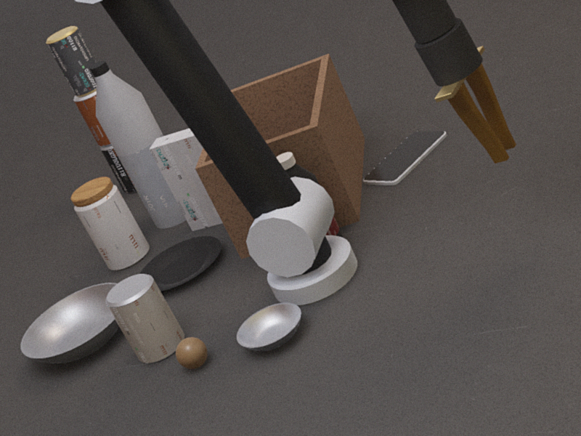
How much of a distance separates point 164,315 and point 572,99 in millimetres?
727

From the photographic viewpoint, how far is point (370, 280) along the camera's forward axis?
1.42 m

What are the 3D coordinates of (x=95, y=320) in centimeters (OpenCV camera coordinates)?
(-31.1, 16.3, 164.5)

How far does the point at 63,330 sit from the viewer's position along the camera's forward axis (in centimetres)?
164.4

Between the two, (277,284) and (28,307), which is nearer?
(277,284)

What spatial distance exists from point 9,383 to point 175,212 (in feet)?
1.41

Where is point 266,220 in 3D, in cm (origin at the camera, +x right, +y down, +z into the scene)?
(-3.3, 0.3, 138.0)

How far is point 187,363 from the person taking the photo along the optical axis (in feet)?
4.55

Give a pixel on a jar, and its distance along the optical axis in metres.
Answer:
[110, 224], 1.733 metres

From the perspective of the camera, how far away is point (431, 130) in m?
1.75

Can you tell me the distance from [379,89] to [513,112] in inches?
15.15

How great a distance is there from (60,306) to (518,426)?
857 mm

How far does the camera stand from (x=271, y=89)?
70.69 inches

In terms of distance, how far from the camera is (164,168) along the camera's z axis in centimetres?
174.0

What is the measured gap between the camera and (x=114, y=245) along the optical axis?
1748 millimetres

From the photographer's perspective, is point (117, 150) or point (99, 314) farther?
point (117, 150)

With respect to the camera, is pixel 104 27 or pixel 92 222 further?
pixel 104 27

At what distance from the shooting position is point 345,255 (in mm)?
1434
